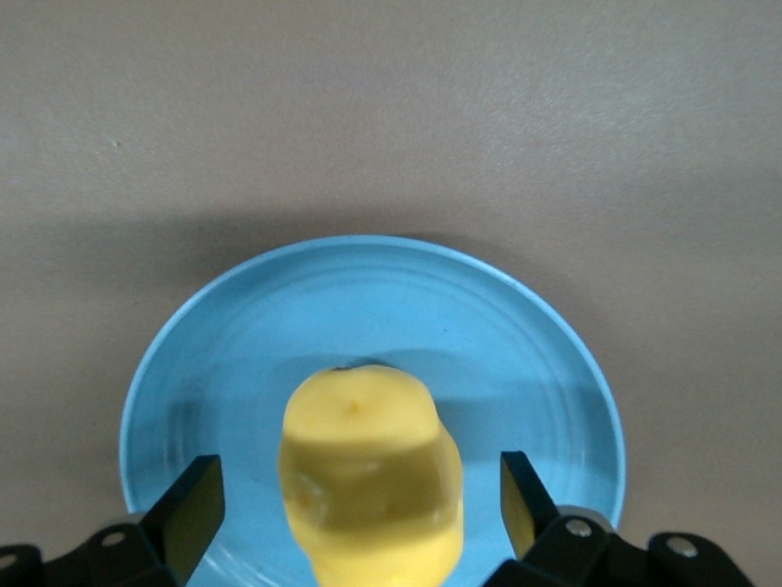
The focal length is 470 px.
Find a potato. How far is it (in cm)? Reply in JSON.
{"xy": [369, 470], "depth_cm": 14.0}
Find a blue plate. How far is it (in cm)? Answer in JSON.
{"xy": [231, 332], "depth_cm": 18.1}
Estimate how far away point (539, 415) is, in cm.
18.1
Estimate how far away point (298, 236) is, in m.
0.18
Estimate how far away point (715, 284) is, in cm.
18.2
